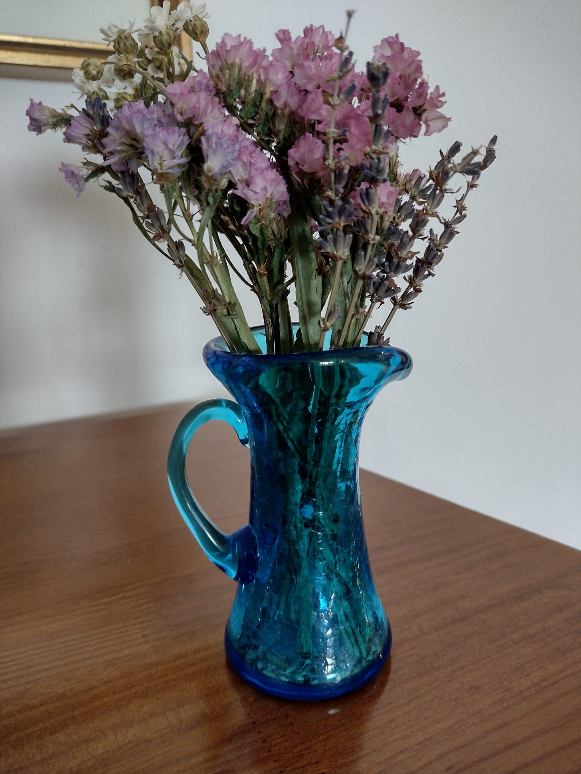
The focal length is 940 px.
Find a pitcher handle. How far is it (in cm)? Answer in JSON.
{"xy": [190, 509], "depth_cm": 32.1}
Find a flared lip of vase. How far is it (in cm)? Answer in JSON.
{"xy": [316, 356], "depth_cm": 27.3}
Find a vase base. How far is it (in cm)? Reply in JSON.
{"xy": [307, 688], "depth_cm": 30.1}
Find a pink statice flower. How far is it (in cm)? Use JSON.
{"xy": [409, 92], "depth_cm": 26.6}
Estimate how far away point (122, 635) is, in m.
0.349
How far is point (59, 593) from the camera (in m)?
0.380
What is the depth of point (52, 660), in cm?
33.4
